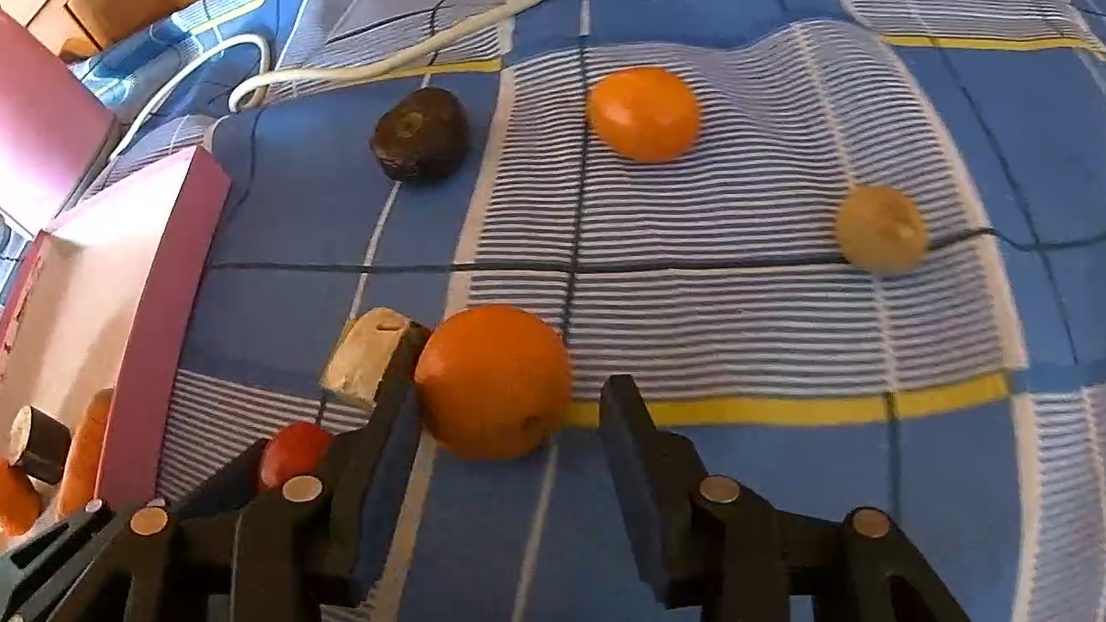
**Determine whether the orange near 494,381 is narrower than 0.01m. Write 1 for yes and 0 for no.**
0

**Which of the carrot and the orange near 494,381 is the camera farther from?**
the carrot

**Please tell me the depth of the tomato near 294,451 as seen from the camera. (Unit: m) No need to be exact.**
approx. 0.13m

